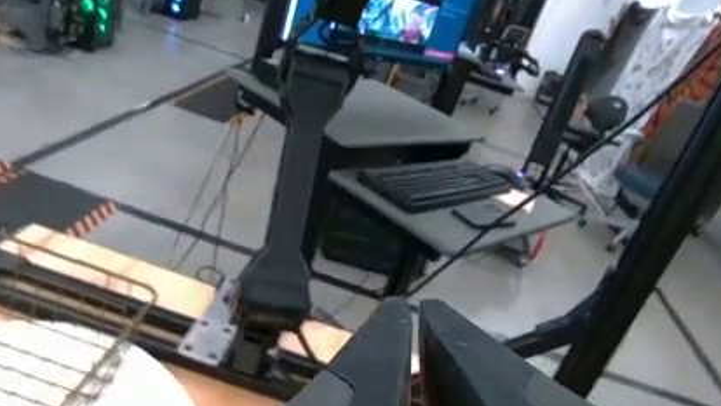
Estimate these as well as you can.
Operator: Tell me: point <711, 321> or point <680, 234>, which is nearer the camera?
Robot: Point <680, 234> is closest.
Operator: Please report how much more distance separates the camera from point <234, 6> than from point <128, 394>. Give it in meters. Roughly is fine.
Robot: 5.3 meters, approximately.
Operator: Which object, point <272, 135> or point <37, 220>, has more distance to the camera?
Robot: Point <272, 135>, it's more distant.
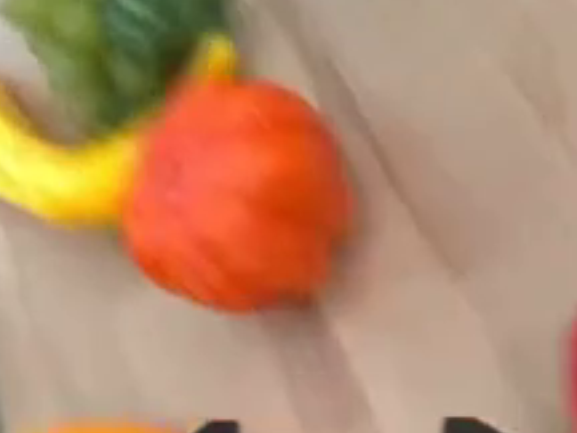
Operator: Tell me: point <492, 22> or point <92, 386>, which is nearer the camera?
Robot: Point <492, 22> is closest.
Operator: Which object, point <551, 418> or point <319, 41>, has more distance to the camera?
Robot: Point <319, 41>, it's more distant.
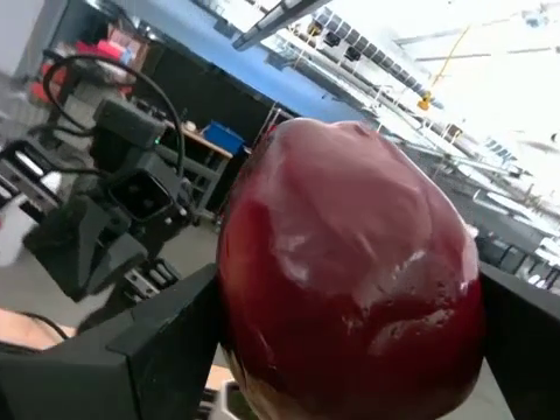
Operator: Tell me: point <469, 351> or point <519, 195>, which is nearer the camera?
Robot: Point <469, 351> is closest.
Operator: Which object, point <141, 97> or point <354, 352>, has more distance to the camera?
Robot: Point <141, 97>, it's more distant.
